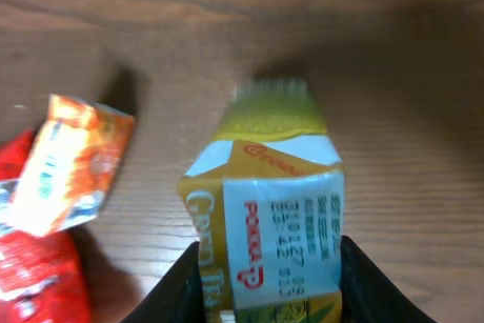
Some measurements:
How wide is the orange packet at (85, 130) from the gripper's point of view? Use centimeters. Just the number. 5.1
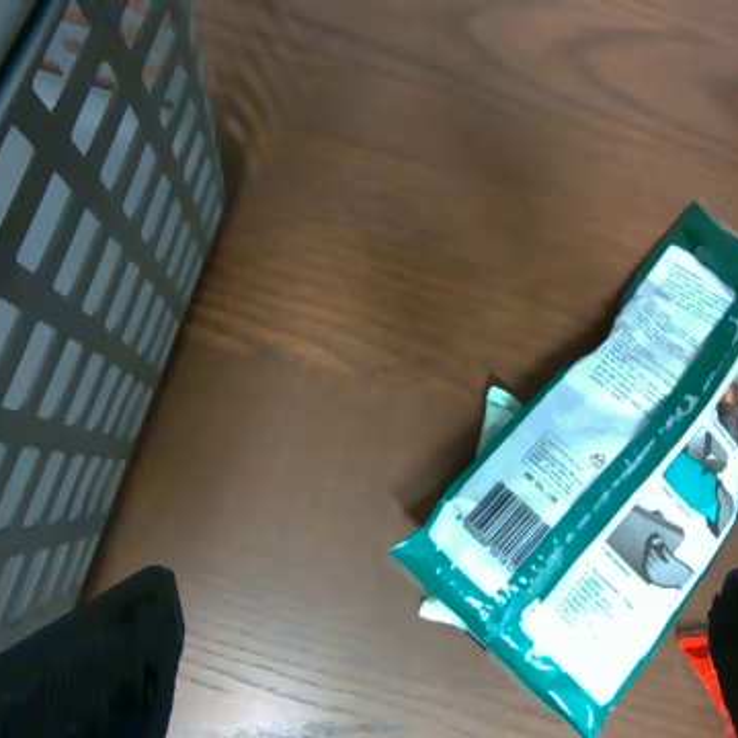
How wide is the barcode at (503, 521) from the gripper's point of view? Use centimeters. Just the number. 3.6
